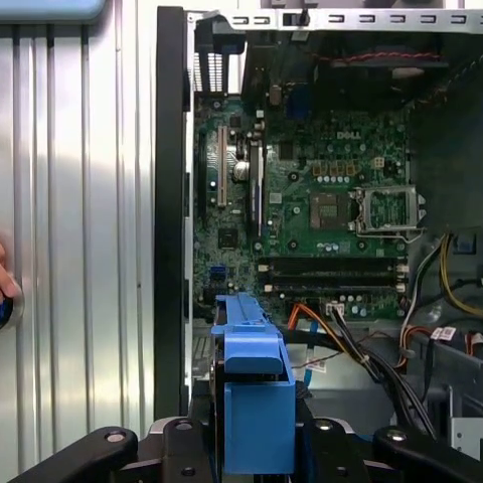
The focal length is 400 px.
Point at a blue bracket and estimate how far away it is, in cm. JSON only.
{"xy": [260, 405], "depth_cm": 11.9}
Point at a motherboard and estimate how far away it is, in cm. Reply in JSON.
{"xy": [307, 201], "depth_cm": 43.6}
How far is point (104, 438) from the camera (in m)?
0.11
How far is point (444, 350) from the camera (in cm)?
35.0
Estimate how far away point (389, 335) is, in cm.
43.7
